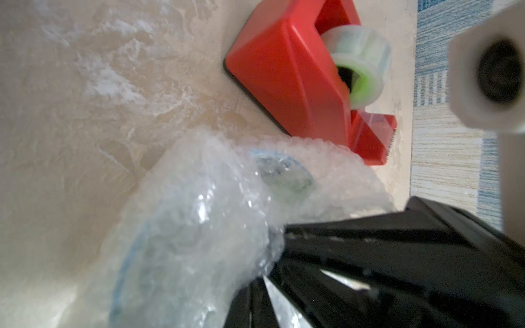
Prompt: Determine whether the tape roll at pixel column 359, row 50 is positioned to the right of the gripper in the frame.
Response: yep

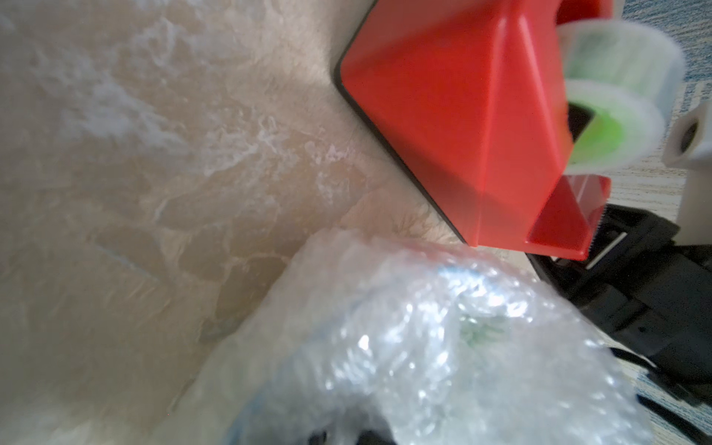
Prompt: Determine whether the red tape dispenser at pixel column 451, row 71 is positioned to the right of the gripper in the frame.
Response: yep

